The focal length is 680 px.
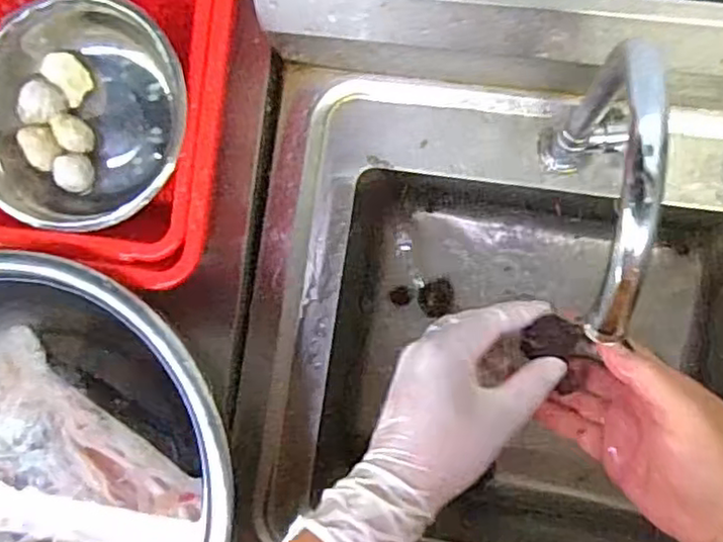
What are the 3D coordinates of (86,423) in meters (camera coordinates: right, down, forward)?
(-0.208, 0.115, 0.525)

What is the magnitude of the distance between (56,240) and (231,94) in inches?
7.45

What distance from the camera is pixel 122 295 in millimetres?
487

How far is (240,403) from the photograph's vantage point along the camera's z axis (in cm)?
60.7

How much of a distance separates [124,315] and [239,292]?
12.7 cm

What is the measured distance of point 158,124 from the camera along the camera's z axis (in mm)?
557

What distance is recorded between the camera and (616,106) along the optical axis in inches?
20.86

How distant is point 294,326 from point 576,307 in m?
0.319

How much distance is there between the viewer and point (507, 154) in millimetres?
579

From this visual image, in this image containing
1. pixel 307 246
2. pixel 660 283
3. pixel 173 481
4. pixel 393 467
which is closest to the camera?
pixel 393 467

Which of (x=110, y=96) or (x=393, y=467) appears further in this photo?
(x=110, y=96)

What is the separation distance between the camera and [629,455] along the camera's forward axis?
451mm

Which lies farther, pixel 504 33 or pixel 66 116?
pixel 66 116

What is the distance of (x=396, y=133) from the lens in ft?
1.956

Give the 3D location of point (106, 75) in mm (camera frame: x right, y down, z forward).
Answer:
(-214, -164, 579)

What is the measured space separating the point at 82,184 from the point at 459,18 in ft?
1.060

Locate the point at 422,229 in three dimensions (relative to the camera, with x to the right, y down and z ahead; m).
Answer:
(0.066, -0.046, 0.739)

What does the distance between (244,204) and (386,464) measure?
28.6cm

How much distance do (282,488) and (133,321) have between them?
0.210 m

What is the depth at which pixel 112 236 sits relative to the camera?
526mm

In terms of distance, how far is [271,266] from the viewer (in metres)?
0.605

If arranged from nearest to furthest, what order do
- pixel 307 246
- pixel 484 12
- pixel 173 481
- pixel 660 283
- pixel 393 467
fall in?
pixel 393 467, pixel 484 12, pixel 173 481, pixel 307 246, pixel 660 283

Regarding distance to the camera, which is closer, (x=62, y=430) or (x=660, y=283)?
(x=62, y=430)
